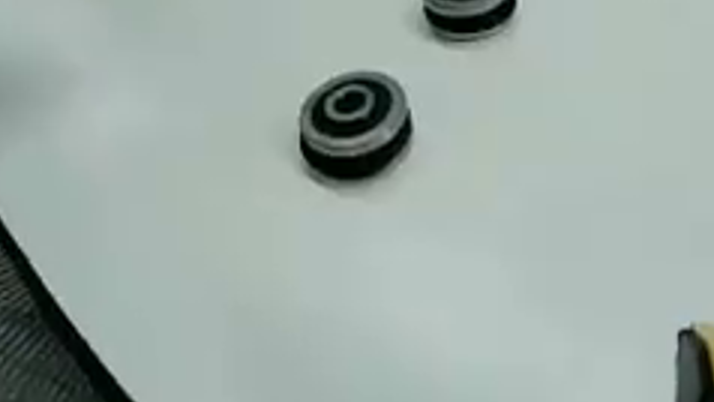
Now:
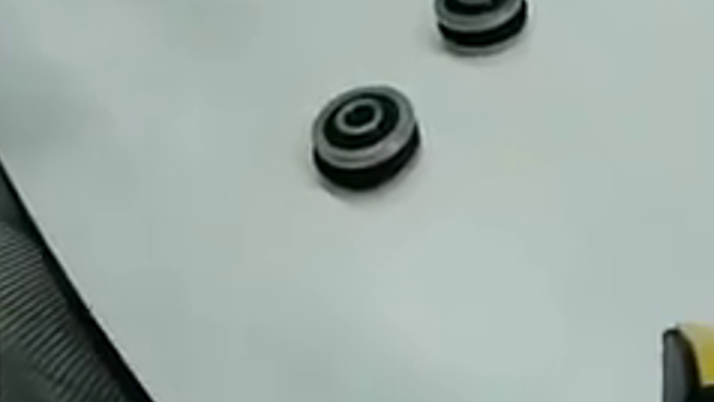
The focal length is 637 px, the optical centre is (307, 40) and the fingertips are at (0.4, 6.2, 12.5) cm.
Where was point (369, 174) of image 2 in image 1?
[359, 162]
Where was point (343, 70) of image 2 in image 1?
[329, 54]
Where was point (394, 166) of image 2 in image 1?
[385, 155]
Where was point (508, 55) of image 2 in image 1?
[497, 41]
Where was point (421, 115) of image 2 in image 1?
[413, 102]
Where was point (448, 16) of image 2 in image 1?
[435, 1]
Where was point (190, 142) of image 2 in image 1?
[167, 133]
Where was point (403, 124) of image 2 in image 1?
[395, 111]
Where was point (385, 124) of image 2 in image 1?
[377, 111]
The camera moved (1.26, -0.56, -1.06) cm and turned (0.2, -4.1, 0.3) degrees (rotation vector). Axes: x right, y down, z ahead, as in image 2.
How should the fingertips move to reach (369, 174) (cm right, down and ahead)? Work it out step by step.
In image 1: (359, 162)
Lens distortion: small
Corrected for the turn = (359, 162) rotated by (-0.2, 4.1, -0.3) degrees = (406, 165)
Disparity in x = 406 - 369 = 37 px
Pixels from centre = 406 - 307 = 99 px
Depth = (focal length * move right - pixels from centre * move ahead) / disparity = (637 * 1.26 - 99 * (-1.06)) / 37 = (802.62 - (-104.94)) / 37 = 907.56 / 37 = 24.5 cm
Right of the camera = (x - centre x) * depth / focal length = (369 - 307) * 24.5 / 637 = 2.4 cm
Down from the camera = (y - centre y) * depth / focal length = (174 - 40) * 24.5 / 637 = 5.2 cm
From the fingertips = (right, down, depth) - fingertips = (2.4, 5.2, 24.5) - (0.4, 6.2, 12.5) = (2.0, -1.0, 12.0) cm
Between the fingers? no
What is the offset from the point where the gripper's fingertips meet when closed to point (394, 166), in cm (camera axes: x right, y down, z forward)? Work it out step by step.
In image 1: (385, 155)
Lens distortion: small
Corrected for the turn = (385, 155) rotated by (-0.2, 4.1, -0.3) degrees = (432, 158)
Disparity in x = 432 - 394 = 38 px
Pixels from centre = 432 - 307 = 125 px
Depth = (focal length * move right - pixels from centre * move ahead) / disparity = (637 * 1.26 - 125 * (-1.06)) / 38 = (802.62 - (-132.5)) / 38 = 935.12 / 38 = 24.6 cm
Right of the camera = (x - centre x) * depth / focal length = (394 - 307) * 24.6 / 637 = 3.4 cm
Down from the camera = (y - centre y) * depth / focal length = (166 - 40) * 24.6 / 637 = 4.9 cm
From the fingertips = (right, down, depth) - fingertips = (3.4, 4.9, 24.6) - (0.4, 6.2, 12.5) = (3.0, -1.3, 12.1) cm
Between the fingers? no
